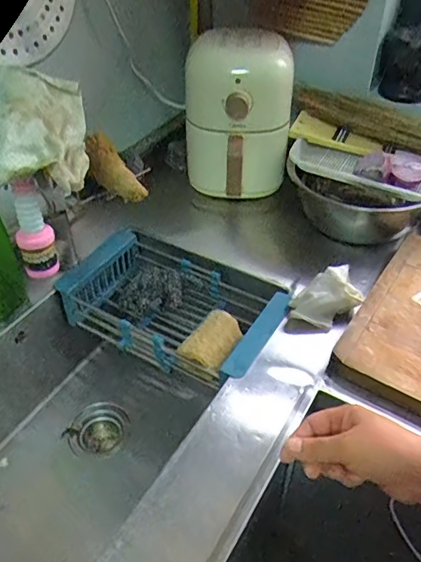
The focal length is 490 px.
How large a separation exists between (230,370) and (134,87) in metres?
0.664

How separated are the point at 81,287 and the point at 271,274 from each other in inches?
16.80

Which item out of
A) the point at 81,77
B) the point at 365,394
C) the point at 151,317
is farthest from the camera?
the point at 81,77

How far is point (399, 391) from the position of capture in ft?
2.184

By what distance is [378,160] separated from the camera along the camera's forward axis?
89.6 centimetres

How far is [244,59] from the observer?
3.084ft

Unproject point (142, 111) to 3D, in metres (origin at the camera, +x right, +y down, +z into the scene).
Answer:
(-0.148, -0.371, 1.076)

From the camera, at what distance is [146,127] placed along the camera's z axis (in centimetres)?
108.9

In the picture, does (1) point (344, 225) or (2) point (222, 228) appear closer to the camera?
(1) point (344, 225)

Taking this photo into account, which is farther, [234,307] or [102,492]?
[234,307]

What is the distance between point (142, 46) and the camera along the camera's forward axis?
0.997 m

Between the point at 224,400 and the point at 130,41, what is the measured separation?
74.6 centimetres

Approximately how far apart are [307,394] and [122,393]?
1.400ft

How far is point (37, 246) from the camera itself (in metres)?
0.613

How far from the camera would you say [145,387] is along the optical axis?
97.5 cm

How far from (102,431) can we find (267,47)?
2.585 ft

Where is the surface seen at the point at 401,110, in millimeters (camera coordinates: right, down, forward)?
(381, -340, 975)

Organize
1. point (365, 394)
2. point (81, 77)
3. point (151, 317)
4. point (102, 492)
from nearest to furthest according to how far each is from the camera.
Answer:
point (365, 394) < point (102, 492) < point (151, 317) < point (81, 77)

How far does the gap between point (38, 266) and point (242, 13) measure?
72.9 cm

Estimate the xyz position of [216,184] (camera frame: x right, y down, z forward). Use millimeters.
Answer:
(14, -204, 1036)

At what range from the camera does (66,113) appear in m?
0.624

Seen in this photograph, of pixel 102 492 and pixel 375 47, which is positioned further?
pixel 375 47

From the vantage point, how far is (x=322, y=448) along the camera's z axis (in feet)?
1.369
